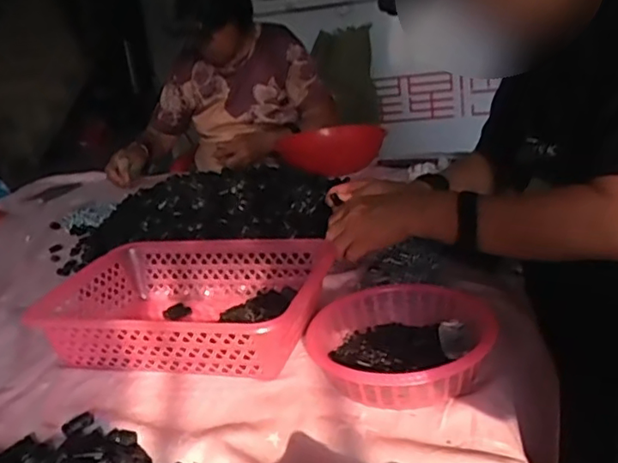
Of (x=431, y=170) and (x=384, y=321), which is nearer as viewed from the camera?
(x=384, y=321)

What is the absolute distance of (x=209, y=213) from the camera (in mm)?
901

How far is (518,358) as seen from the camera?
63.3 cm

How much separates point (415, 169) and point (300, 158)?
334 mm

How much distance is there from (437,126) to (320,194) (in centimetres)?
136.0

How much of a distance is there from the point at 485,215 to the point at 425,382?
0.23 meters

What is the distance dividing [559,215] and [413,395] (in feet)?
0.84

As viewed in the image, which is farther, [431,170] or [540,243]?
[431,170]

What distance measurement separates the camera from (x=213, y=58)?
1.41 m

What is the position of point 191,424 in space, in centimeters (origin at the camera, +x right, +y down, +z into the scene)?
(-10.5, 17.3, 54.5)

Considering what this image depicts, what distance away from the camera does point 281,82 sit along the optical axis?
1410mm

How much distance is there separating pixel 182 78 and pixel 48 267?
2.212 ft

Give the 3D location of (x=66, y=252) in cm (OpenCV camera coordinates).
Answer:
(-39.2, 3.4, 98.7)

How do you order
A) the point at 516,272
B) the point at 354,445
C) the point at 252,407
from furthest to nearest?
1. the point at 516,272
2. the point at 252,407
3. the point at 354,445

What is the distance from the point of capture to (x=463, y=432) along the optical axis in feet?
1.59

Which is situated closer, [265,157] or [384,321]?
[384,321]

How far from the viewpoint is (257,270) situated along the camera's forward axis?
74.0 cm

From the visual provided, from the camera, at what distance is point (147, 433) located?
53.3 centimetres

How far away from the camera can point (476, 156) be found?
3.320ft

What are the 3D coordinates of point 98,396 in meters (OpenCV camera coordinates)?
(-0.205, 0.160, 0.593)

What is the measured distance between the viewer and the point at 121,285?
30.09 inches

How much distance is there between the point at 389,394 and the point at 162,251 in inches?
15.09

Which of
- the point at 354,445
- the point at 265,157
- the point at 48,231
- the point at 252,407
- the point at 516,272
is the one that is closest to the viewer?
the point at 354,445
